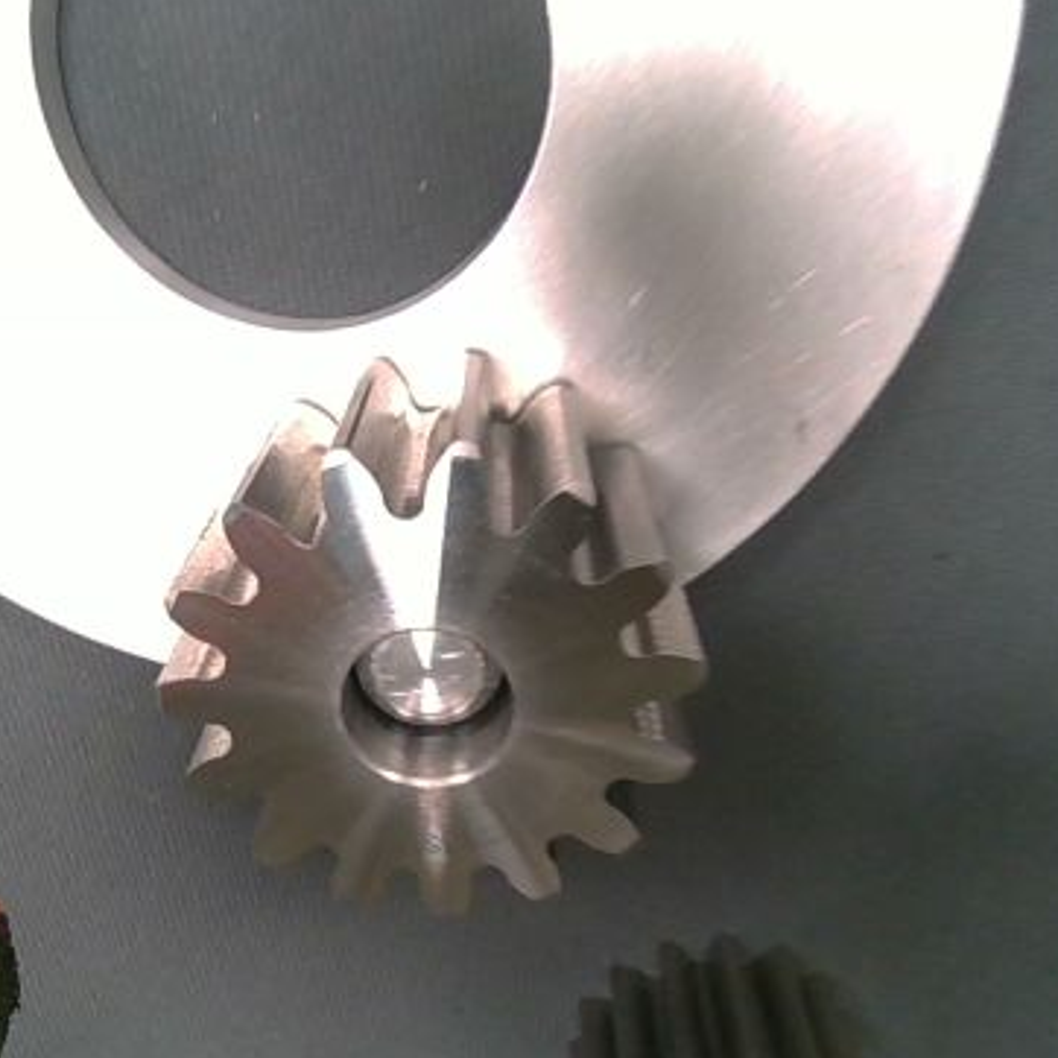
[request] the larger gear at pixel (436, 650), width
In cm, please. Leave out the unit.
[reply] 4.5
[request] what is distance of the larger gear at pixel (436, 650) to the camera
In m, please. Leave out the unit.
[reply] 0.108
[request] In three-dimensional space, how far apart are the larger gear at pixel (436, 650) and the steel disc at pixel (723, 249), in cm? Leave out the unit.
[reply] 4.9
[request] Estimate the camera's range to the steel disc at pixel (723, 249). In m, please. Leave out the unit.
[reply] 0.112
